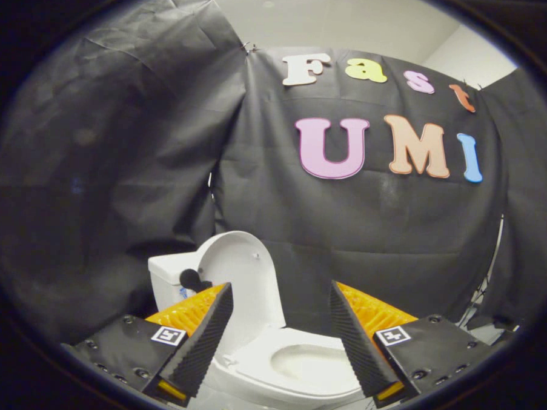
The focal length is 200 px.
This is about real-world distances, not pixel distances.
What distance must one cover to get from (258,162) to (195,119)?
0.336 m

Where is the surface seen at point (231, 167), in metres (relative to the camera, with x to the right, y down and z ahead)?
(-0.182, -0.183, 0.821)

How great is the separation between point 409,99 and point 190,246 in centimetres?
122.2

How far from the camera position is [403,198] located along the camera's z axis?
2.184 feet

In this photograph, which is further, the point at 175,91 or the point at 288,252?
the point at 288,252

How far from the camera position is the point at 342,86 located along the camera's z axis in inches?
29.43

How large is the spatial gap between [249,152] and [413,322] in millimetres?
850

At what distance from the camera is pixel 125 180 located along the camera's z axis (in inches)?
18.12

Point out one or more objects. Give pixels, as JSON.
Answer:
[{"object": "seat ring", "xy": [294, 362]}, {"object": "small dark knob", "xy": [191, 279]}]

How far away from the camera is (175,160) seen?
2.000ft

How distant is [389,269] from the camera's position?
656mm

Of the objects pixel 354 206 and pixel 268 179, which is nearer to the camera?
pixel 354 206

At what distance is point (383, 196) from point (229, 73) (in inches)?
37.99

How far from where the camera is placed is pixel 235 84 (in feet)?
2.618

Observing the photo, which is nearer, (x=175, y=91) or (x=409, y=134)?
(x=175, y=91)

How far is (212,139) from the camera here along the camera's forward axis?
0.735m

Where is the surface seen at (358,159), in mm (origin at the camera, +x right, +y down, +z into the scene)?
(331, -208, 715)

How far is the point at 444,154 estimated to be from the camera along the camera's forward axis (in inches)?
24.04
